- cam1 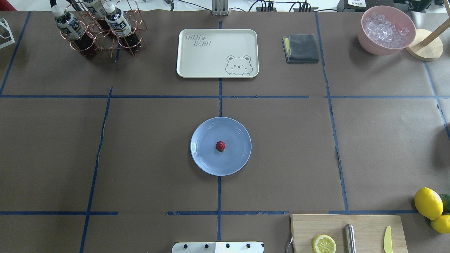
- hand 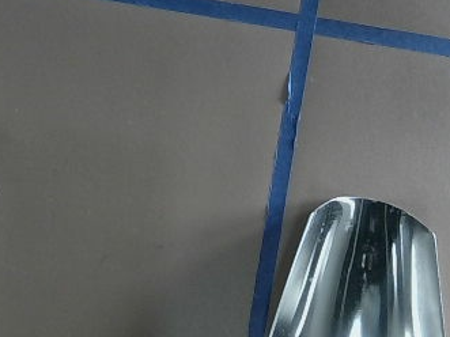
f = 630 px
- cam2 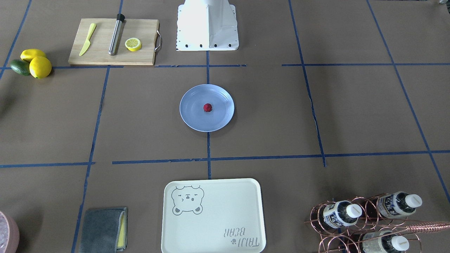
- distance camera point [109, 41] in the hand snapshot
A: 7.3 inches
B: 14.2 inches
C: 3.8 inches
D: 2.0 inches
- B
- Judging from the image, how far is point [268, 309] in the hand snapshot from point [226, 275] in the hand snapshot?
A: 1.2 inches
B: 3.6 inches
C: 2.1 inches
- A
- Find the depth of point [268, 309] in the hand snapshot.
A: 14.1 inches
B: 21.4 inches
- A
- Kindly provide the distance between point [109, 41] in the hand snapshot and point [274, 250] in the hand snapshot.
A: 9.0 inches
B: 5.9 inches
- B
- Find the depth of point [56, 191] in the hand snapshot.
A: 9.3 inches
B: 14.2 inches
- B
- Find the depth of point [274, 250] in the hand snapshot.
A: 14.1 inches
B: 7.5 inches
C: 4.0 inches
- A
